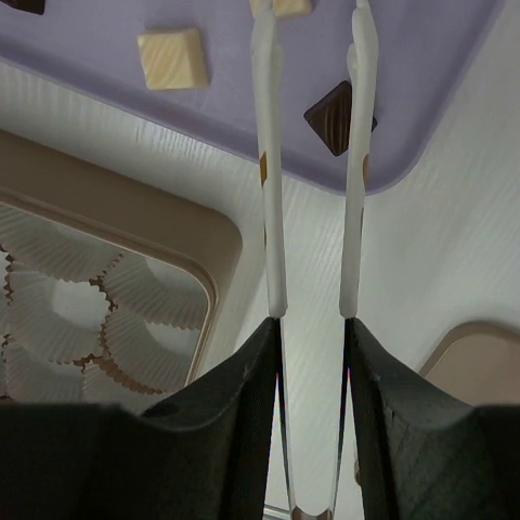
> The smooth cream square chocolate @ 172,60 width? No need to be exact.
3 cm
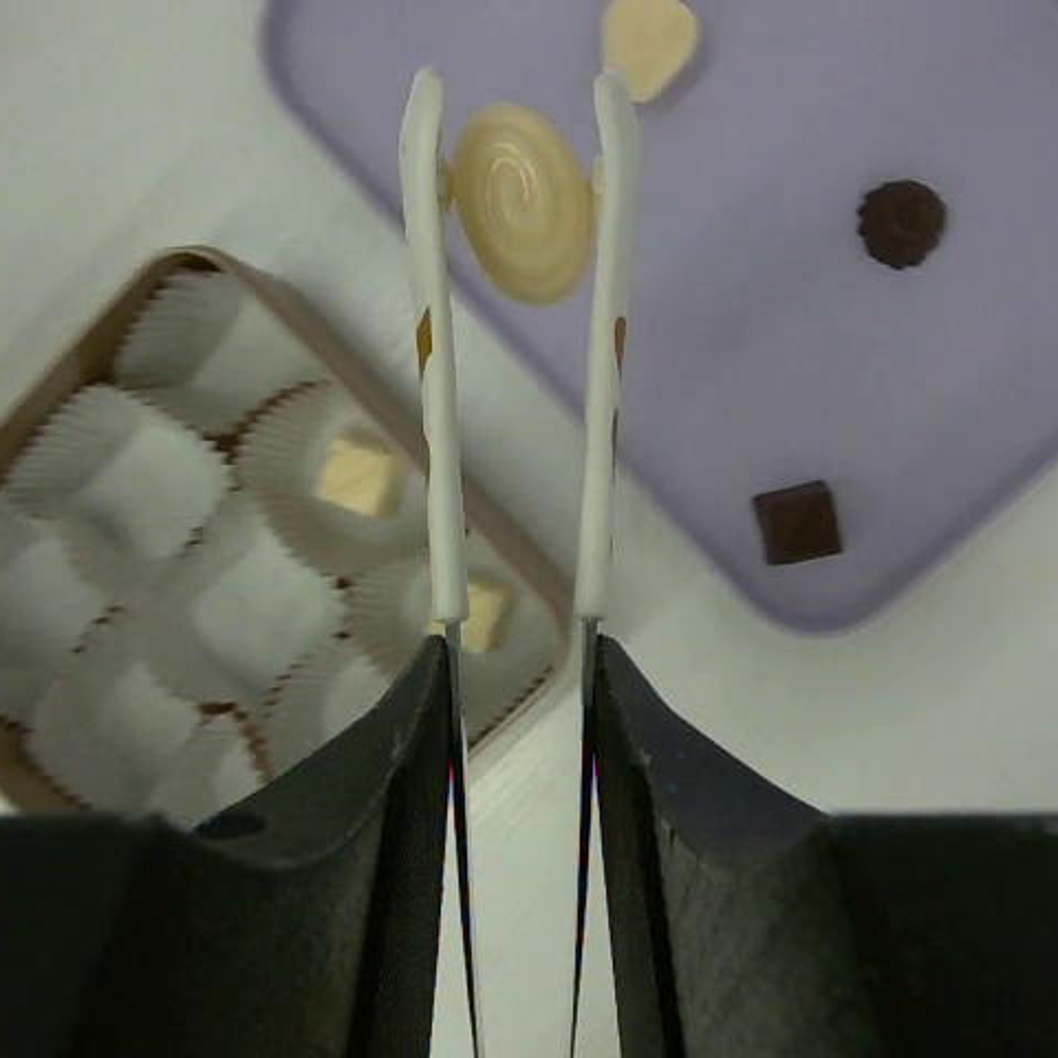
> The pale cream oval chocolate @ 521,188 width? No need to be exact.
2 cm
